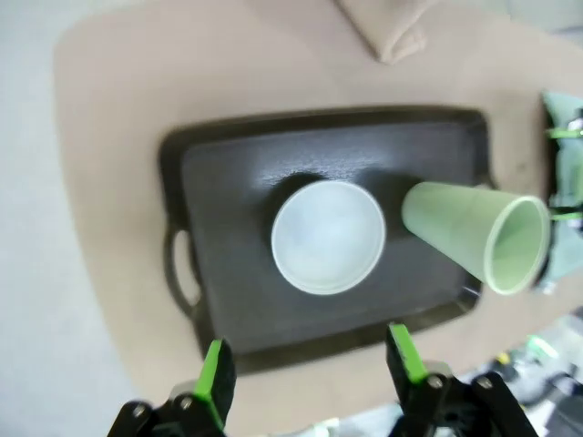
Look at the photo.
With the tumbler as the goal, is the required motion of the white bowl at (328, 237) to the left or to the right in the image? -> right
Suppose the fingers open to 8 centimetres. Is the white bowl at (328, 237) too wide to slip between them? Reply YES or NO. -> YES
